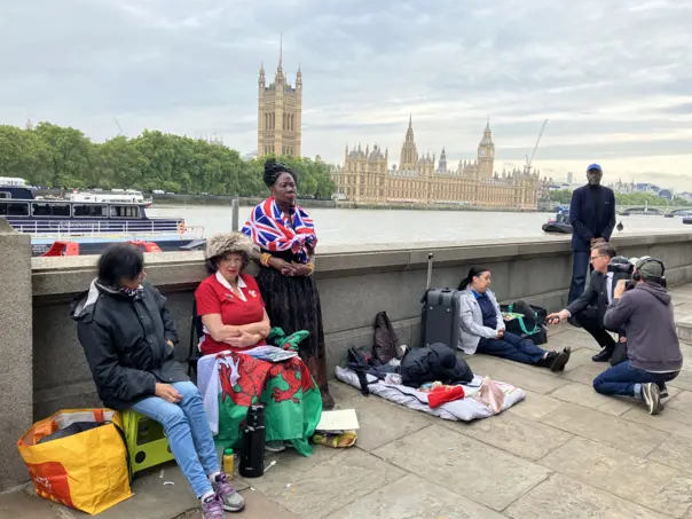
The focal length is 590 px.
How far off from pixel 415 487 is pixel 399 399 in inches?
54.7

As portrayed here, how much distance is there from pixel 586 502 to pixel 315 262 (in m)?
2.82

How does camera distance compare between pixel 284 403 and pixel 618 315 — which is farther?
pixel 618 315

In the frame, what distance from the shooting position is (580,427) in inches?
178

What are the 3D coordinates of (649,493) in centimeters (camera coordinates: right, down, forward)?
(180, 139, 351)

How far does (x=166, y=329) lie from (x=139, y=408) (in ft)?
1.92

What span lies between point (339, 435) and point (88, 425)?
1.59 metres

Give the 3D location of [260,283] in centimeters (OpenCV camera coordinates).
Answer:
(-65, 18, 452)

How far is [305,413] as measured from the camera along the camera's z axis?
4078mm

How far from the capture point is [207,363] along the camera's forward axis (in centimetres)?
377

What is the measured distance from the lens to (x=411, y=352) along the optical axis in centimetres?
525

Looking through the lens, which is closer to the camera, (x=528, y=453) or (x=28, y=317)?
(x=28, y=317)

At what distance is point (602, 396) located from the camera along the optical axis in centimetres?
525

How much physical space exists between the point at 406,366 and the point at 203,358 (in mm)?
1951

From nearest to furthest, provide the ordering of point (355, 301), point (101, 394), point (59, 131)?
point (101, 394) → point (355, 301) → point (59, 131)

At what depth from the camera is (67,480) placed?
3046 mm

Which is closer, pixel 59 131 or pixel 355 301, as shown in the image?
pixel 355 301

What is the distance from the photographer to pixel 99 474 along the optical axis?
3.10m

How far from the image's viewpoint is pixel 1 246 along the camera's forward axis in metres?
3.13

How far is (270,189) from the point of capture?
4.39 m

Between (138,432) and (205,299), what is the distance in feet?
3.09

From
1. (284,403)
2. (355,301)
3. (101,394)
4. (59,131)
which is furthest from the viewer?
(59,131)

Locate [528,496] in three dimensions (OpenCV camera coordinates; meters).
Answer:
(1.06, 1.37, 3.41)
